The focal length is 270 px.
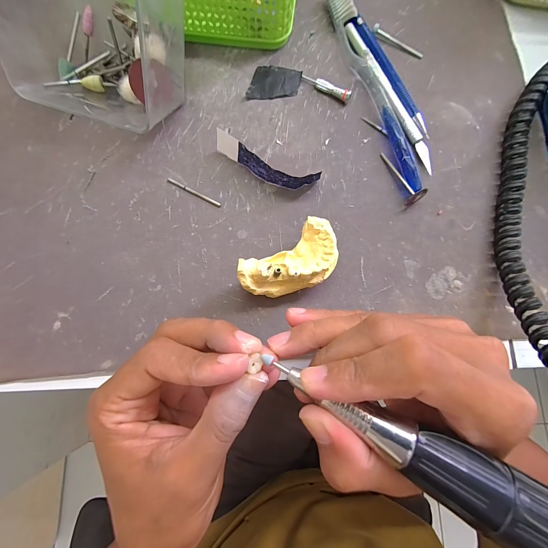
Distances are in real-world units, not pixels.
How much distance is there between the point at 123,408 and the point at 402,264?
0.190 meters

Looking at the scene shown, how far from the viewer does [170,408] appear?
0.506 feet

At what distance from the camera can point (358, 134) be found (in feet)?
0.699

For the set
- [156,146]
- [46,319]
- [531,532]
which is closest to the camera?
[531,532]

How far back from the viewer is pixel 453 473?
0.096 meters

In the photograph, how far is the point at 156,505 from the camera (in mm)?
119

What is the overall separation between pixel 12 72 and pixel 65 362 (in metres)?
0.188

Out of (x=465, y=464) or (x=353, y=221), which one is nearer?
(x=465, y=464)

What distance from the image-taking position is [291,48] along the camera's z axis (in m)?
0.225

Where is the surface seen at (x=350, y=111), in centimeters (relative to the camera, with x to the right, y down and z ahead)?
(6.1, -12.9, 21.6)

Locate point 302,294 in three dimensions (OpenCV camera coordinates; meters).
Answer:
(0.020, 0.015, 0.191)

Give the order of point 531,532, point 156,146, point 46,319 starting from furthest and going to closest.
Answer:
point 156,146
point 46,319
point 531,532

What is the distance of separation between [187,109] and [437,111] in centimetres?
19.9

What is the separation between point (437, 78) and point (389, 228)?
0.139 meters

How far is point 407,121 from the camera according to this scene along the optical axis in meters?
0.208

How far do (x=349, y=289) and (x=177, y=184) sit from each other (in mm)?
147

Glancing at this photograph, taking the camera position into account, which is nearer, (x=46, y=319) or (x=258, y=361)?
(x=258, y=361)

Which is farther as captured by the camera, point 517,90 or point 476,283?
point 517,90

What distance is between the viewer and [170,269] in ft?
0.627

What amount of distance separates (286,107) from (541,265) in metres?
0.225

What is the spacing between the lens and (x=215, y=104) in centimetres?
21.4

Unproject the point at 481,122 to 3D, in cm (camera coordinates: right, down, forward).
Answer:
(16.6, -12.1, 21.7)

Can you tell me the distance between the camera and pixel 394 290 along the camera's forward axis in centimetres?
19.3
